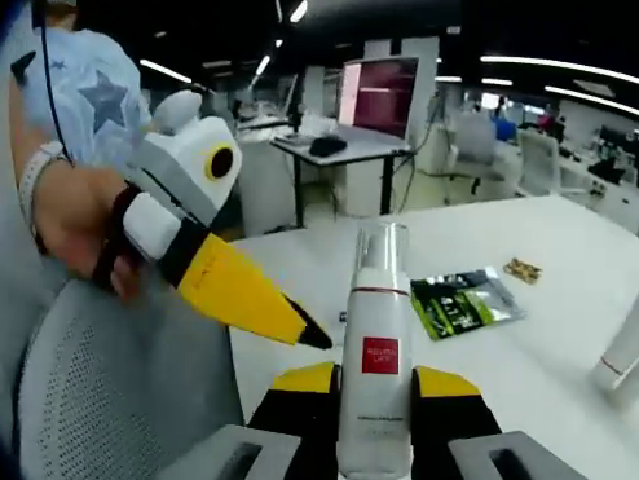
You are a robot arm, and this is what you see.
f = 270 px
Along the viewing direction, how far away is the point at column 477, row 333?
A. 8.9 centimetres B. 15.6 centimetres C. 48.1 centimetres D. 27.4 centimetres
D.
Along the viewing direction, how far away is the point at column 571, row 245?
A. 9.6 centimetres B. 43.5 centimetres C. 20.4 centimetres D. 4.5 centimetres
B.
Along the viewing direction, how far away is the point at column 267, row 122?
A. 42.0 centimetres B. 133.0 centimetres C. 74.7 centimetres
B.
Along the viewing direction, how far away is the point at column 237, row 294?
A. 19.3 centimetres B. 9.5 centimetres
B.
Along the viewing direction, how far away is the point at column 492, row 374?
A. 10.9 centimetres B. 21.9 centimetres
B.
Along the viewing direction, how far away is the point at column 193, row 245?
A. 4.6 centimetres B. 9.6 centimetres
B.
